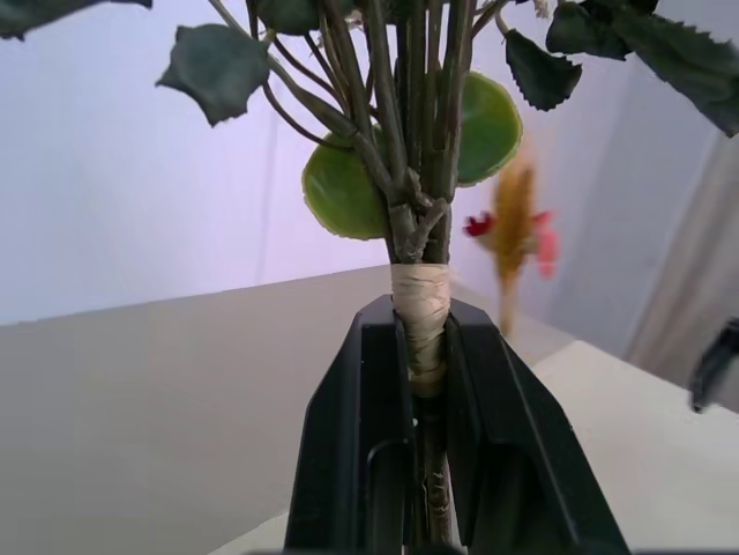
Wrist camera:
Input: Find the pale tape wrap and give the pixel.
Output: (419, 312)
Input: Compute the depth of the surface at (447, 214) in camera coordinates. In millimetres, please.
Output: 82 millimetres.
Input: How far is the surface at (423, 190) from where the picture was taken (millimetres)?
Output: 82 millimetres.
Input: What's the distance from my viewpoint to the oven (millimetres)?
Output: Oven not found.
